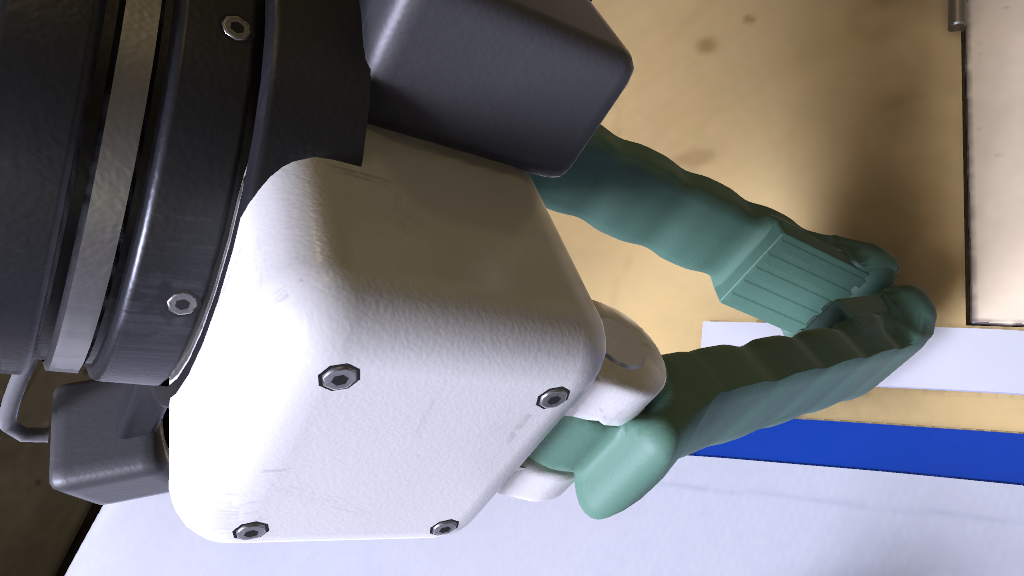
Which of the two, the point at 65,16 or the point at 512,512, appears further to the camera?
the point at 512,512

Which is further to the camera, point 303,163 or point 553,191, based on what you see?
point 553,191

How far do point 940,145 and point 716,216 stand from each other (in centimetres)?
10.0

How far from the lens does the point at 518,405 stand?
9.0cm

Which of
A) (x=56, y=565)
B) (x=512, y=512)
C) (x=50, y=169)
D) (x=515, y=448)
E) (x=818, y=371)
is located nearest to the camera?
(x=50, y=169)

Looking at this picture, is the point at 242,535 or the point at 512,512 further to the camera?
the point at 512,512

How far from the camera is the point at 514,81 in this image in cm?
9.8

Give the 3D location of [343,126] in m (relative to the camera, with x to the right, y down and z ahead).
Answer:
(-0.020, -0.019, 0.088)

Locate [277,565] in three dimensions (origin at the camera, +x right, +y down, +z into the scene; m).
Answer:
(-0.077, 0.091, 0.249)

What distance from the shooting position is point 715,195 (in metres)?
0.18

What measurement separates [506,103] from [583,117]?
12mm

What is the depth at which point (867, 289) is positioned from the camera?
0.641 feet

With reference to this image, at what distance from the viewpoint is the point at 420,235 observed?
0.09 metres

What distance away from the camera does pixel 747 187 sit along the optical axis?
256 millimetres

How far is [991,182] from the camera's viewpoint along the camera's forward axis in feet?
0.73

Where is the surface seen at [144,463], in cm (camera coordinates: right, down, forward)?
(-7.7, 3.7, 16.0)

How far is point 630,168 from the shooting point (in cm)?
17.6

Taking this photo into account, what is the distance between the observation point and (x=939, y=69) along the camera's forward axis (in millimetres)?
250

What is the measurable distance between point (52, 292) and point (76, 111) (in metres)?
0.02

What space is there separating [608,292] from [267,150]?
18.4cm

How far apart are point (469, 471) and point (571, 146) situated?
0.156 feet

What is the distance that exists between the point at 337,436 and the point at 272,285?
20 mm

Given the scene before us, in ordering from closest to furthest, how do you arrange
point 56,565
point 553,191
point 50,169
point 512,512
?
point 50,169, point 553,191, point 512,512, point 56,565
